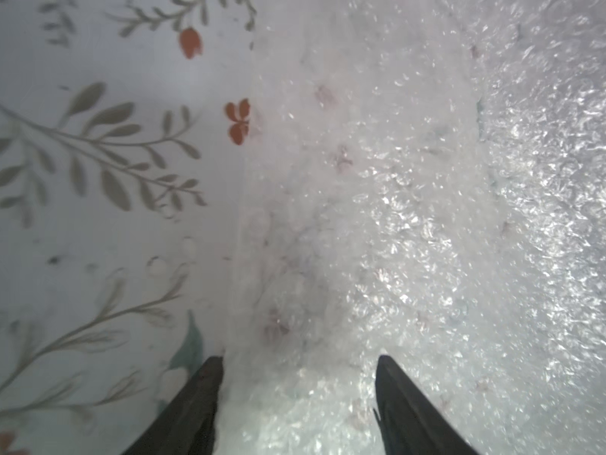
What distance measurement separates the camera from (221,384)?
9.2 cm

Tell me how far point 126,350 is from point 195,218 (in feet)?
0.150

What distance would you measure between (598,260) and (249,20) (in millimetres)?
264

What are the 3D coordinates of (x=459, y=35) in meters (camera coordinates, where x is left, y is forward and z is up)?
(-0.085, 0.134, 0.097)

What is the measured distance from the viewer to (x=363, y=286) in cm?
11.5

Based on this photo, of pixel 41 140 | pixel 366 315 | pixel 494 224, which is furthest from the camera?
pixel 494 224

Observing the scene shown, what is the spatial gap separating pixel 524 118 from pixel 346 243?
0.453 ft

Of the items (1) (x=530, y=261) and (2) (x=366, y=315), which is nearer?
(2) (x=366, y=315)

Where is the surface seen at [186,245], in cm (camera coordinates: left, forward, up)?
(4.2, 9.3, -0.6)

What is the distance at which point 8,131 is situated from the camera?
76mm

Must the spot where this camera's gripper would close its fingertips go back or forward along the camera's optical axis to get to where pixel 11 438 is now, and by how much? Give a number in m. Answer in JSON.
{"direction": "back", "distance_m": 0.020}

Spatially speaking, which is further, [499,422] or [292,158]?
[499,422]

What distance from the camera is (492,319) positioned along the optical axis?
143 millimetres

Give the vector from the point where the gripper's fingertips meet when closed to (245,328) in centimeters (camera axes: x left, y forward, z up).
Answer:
(2.4, 0.2, 1.4)

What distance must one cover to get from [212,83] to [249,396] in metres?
0.111

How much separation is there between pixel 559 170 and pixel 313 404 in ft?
0.659

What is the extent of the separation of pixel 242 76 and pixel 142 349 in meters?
0.100

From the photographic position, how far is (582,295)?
0.170m

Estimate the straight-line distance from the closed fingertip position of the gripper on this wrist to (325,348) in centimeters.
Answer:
1.3

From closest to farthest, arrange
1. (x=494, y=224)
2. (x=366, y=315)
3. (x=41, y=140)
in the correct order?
1. (x=41, y=140)
2. (x=366, y=315)
3. (x=494, y=224)

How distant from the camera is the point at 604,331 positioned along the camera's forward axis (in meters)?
0.181

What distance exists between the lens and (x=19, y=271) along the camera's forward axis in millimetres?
77

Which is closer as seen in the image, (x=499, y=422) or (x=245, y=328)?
(x=245, y=328)

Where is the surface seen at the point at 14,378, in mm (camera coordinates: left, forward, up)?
(85, 76, -42)

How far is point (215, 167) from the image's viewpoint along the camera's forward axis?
0.318 ft

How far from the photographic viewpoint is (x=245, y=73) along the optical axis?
0.101m

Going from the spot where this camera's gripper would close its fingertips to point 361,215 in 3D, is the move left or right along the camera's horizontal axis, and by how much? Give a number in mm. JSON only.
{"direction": "right", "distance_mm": 25}
